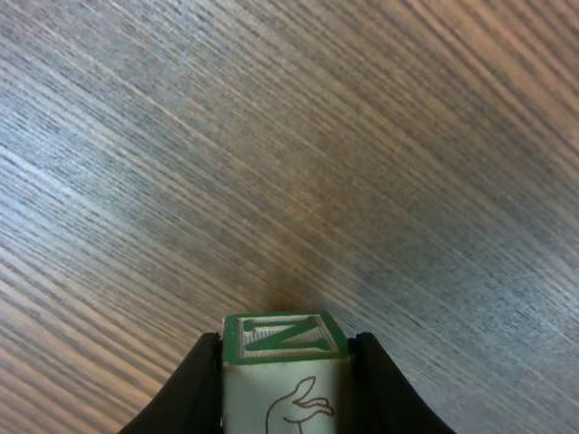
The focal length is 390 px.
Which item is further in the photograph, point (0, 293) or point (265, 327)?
point (0, 293)

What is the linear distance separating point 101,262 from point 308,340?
69 mm

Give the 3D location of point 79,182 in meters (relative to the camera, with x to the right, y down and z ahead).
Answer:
(-0.059, -0.010, 0.110)

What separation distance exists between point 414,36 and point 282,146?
4.1cm

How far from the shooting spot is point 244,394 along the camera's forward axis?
7.9cm

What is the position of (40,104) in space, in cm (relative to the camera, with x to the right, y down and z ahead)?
(-6.6, -3.0, 10.3)

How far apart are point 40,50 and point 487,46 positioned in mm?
111

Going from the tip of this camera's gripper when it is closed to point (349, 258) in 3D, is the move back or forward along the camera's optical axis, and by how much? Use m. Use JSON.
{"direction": "forward", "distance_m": 0.019}

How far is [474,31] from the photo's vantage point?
0.092 m

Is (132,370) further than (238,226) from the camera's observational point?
Yes

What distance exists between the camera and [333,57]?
96mm

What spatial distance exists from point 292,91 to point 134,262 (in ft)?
0.224

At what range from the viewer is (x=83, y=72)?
0.328ft

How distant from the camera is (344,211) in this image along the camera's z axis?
10.9 cm

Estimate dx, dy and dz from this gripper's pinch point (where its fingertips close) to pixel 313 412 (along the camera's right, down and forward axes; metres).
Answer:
(0.005, 0.007, -0.014)

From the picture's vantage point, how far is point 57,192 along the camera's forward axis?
11.1cm

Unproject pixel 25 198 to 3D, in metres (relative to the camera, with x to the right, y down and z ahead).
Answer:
(-0.076, -0.005, 0.113)

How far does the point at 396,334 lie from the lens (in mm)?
122

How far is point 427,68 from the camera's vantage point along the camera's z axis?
0.095 m

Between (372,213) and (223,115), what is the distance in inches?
1.89

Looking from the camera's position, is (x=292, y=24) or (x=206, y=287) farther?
(x=206, y=287)

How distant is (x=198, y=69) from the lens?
0.322 feet

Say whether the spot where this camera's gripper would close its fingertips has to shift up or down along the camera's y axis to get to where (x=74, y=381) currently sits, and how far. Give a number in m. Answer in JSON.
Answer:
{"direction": "down", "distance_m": 0.023}

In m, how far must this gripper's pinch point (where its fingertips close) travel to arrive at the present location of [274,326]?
0.008

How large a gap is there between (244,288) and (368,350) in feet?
0.157
